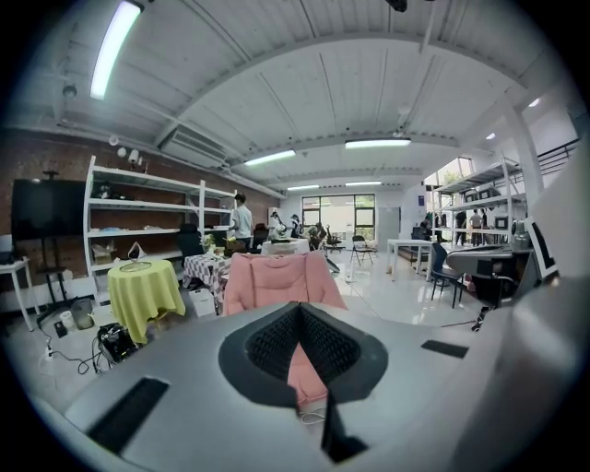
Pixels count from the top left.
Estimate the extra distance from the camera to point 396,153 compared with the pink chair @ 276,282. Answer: 1.92m.
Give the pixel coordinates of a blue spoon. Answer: Not in view.
